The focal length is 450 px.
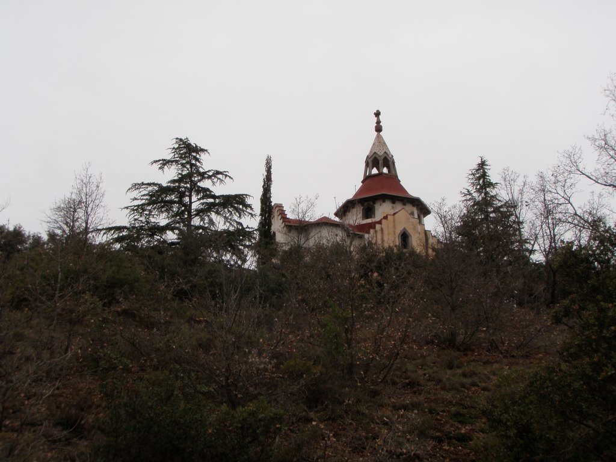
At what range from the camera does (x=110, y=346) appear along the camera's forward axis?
24.7ft

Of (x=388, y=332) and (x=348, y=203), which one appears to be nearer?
(x=388, y=332)

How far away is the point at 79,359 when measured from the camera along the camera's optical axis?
7.76m

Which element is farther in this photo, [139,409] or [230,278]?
[230,278]

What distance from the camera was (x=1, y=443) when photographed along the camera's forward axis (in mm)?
4293

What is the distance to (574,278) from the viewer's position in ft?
16.9

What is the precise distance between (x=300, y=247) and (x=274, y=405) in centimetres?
1093

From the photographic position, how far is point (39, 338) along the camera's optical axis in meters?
6.70

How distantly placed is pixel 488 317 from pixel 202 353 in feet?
23.1

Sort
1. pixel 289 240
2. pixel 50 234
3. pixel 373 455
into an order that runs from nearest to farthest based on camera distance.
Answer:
1. pixel 373 455
2. pixel 50 234
3. pixel 289 240

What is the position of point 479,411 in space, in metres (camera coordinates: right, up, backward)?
(2.34, -2.46, -6.12)

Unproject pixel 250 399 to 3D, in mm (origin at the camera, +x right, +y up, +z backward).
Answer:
(-802, -2348, -6250)

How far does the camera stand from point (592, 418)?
13.5ft

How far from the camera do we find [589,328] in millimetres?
4449

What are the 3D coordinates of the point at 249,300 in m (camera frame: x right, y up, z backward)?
(-0.94, -1.12, -7.21)

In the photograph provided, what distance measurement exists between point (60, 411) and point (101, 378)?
34.1 inches

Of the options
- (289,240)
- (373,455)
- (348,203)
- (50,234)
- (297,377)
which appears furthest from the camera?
(348,203)

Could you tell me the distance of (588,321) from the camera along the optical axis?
446 centimetres

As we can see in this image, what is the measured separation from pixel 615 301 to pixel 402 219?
72.8 ft

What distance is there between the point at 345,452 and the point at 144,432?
2.54m

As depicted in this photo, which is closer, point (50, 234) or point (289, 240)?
point (50, 234)

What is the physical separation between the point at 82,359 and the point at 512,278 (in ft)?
38.1

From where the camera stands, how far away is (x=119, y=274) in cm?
1161
